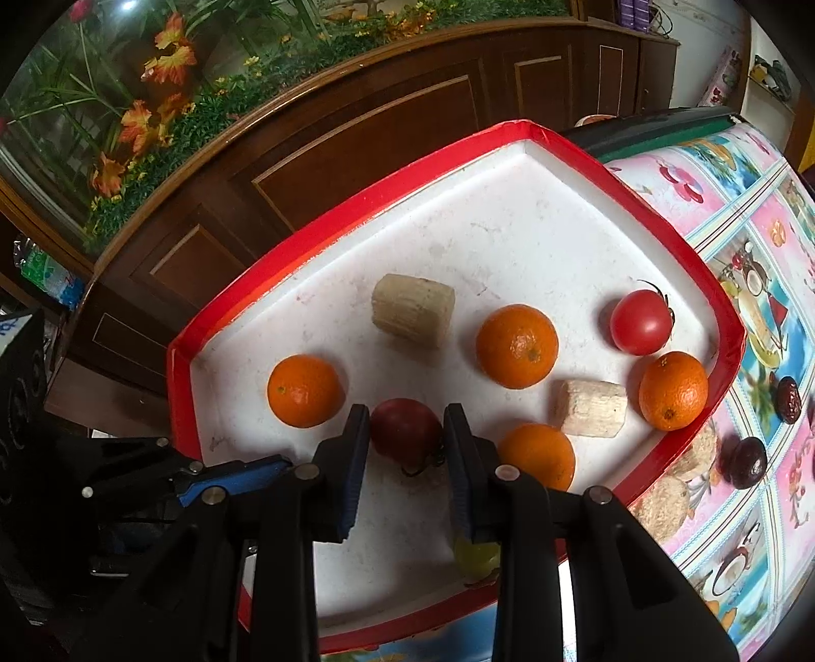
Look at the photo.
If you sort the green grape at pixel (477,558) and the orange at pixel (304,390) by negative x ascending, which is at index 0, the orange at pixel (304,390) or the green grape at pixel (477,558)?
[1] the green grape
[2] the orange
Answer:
[1] the green grape
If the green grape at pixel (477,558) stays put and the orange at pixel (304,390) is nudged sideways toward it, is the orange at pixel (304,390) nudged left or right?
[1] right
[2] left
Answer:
[1] right
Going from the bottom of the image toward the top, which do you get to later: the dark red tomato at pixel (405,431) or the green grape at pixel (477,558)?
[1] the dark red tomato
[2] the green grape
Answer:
[1] the dark red tomato
